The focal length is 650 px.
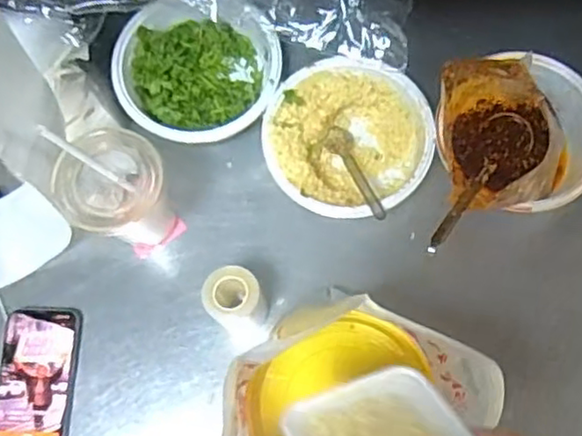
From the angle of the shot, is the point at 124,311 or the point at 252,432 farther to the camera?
the point at 124,311

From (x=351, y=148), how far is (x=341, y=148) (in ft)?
0.037

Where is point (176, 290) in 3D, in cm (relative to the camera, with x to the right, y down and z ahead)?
(-11.4, 7.6, 67.9)

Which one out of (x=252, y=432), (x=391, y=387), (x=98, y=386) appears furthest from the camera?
(x=98, y=386)

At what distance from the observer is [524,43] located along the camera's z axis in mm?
768

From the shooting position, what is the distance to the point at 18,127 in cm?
55.7

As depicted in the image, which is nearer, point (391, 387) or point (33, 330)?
point (391, 387)

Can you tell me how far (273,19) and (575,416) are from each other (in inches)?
18.16

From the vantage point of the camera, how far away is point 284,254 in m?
0.679

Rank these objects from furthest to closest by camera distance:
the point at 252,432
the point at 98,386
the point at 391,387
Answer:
the point at 98,386 → the point at 252,432 → the point at 391,387

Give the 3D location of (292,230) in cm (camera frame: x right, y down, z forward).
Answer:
(0.4, 1.5, 68.3)

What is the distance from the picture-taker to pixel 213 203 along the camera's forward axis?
0.704m

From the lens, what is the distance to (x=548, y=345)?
636mm

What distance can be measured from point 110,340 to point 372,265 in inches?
10.94

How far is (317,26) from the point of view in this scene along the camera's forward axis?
52.1 cm

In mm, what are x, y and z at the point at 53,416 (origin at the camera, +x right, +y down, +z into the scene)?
(-226, 193, 644)

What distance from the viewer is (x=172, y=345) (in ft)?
2.175

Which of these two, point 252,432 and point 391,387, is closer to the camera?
point 391,387

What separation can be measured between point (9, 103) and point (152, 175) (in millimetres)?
125

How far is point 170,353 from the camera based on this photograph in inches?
26.01

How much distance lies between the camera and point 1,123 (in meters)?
0.540

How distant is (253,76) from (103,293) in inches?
11.37

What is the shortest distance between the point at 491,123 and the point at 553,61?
0.289 ft
